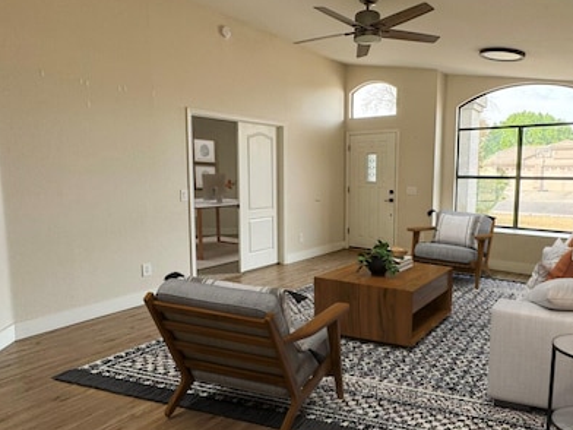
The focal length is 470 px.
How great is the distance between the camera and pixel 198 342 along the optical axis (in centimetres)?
251

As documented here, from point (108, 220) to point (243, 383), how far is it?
2.53 m

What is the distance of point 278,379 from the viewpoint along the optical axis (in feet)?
7.94

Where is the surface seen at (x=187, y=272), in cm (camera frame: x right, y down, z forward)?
(-107, 63, 529)

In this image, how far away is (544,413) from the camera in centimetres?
251

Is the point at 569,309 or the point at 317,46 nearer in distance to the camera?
the point at 569,309

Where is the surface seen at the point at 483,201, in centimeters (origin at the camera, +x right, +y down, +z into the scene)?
(295, -21, 680)

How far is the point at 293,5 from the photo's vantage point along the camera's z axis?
455cm

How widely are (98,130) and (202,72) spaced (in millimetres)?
1441

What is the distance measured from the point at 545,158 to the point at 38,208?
602 centimetres

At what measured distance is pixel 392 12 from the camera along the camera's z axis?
4.17 meters

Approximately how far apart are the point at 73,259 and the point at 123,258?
0.49 meters

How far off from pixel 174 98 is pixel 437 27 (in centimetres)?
271

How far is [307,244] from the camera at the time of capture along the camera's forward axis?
23.4ft

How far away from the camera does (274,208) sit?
6.55 metres

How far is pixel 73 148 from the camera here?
13.6 ft

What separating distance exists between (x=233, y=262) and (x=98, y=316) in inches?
101

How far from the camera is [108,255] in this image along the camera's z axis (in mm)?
4499

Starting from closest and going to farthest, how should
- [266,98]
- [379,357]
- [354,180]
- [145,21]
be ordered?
1. [379,357]
2. [145,21]
3. [266,98]
4. [354,180]

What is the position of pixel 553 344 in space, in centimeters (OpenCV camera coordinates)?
(131, 63, 219)

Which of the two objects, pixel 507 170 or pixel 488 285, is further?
pixel 507 170

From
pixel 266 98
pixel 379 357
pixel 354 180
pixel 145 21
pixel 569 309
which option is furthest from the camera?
pixel 354 180

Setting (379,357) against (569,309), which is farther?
(379,357)
